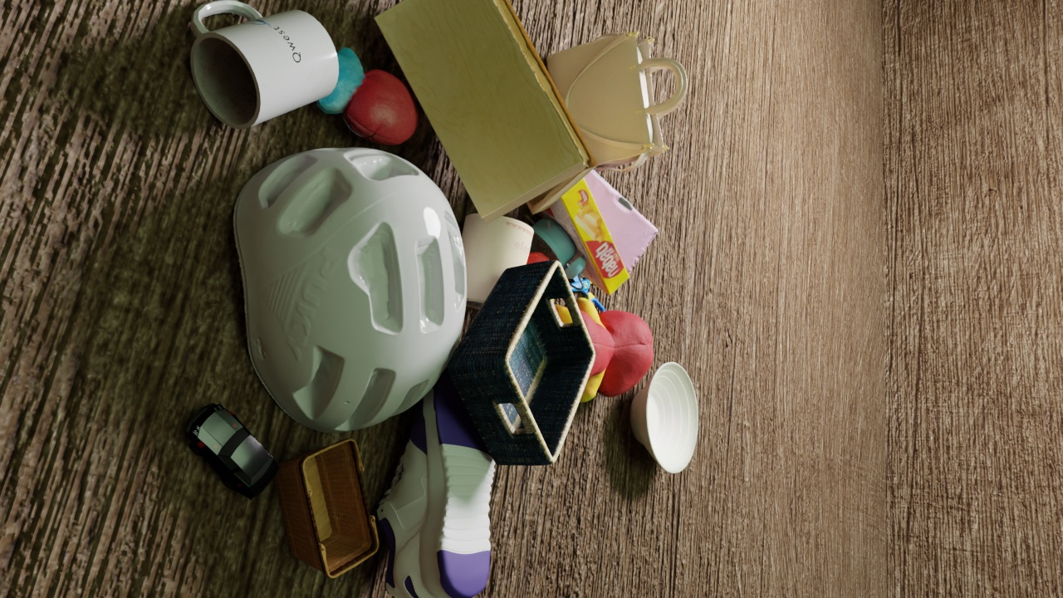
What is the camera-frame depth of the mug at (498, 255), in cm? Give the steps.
Edge pixels: (478, 214), (478, 308)
Actual size across the line of sight ≈ 11.4 cm
Size in pixels = 308 - 214 = 94 px
Focal length ≈ 760 px
Distance from the camera = focal length × actual size / size in pixels = 760 × 11.4 / 94 = 92.2 cm
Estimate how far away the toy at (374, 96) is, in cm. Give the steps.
Edge pixels: (337, 80), (416, 129)
Actual size across the line of sight ≈ 9.7 cm
Size in pixels = √((416 - 337)² + (129 - 80)²) = 93 px
Distance from the camera = focal length × actual size / size in pixels = 760 × 9.7 / 93 = 79.3 cm
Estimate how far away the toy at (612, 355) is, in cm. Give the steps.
Edge pixels: (578, 293), (608, 397)
Actual size across the line of sight ≈ 15.3 cm
Size in pixels = √((608 - 578)² + (397 - 293)²) = 108 px
Distance from the camera = focal length × actual size / size in pixels = 760 × 15.3 / 108 = 107.7 cm
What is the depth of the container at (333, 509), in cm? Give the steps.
Edge pixels: (312, 452), (341, 575)
Actual size across the line of sight ≈ 11.7 cm
Size in pixels = √((341 - 312)² + (575 - 452)²) = 126 px
Distance from the camera = focal length × actual size / size in pixels = 760 × 11.7 / 126 = 70.6 cm
